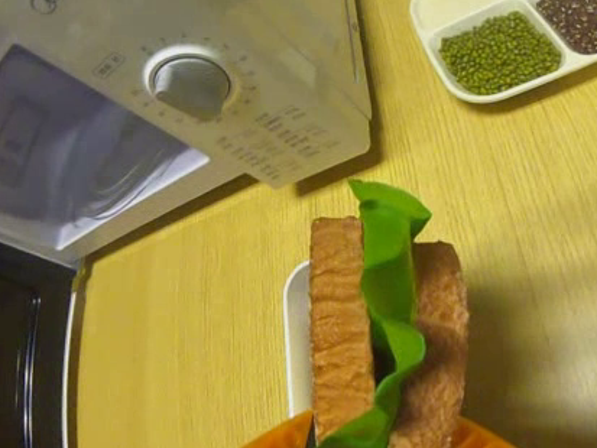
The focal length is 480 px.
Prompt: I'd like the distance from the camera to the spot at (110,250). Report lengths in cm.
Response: about 48.2 cm

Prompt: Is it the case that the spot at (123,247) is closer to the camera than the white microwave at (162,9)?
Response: no

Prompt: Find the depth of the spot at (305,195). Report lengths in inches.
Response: about 12.4 in

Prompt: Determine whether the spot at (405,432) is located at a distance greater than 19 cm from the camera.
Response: no

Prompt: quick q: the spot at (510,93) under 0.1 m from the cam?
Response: no

